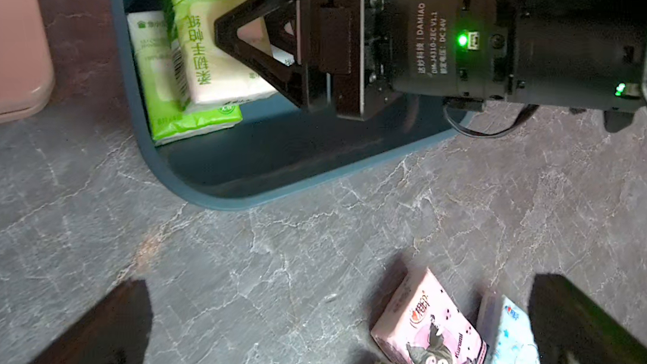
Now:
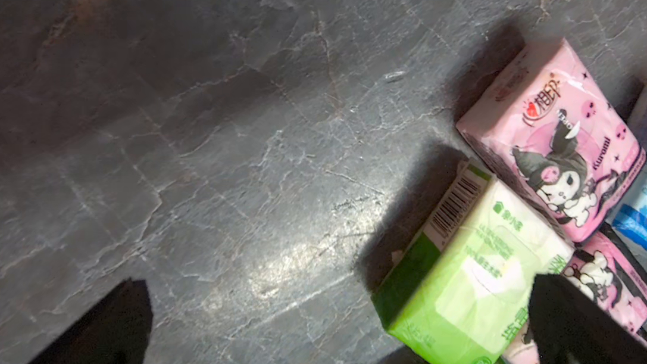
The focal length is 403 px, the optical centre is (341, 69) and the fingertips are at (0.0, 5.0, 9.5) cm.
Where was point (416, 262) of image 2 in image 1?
out of view
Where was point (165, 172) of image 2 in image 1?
out of view
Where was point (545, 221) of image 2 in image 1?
out of view
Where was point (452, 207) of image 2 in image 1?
out of view
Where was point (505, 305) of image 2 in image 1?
out of view
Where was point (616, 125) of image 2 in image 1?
[464, 324]
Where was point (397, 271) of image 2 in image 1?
out of view
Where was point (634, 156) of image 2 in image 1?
[479, 347]
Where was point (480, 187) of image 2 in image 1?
out of view
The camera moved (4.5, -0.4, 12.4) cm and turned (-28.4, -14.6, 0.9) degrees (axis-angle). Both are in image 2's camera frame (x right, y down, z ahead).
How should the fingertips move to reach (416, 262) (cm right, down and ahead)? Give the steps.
In image 1: out of view, so can't triangulate
Depth by eye ≈ 16.9 cm
Right of the camera ≈ 3.2 cm
Down from the camera ≈ 7.6 cm
From the fingertips = (right, down, depth) − fingertips = (3.2, 7.6, 16.9) − (0.0, 5.0, 9.5) = (3.2, 2.6, 7.4) cm
If I closed now, would that point be between the fingertips? no
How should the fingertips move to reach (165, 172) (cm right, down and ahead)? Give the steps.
In image 1: out of view, so can't triangulate
Depth by eye ≈ 15.6 cm
Right of the camera ≈ -6.8 cm
Down from the camera ≈ 3.7 cm
From the fingertips = (right, down, depth) − fingertips = (-6.8, 3.7, 15.6) − (0.0, 5.0, 9.5) = (-6.8, -1.3, 6.1) cm
If I closed now, would that point be between the fingertips? no
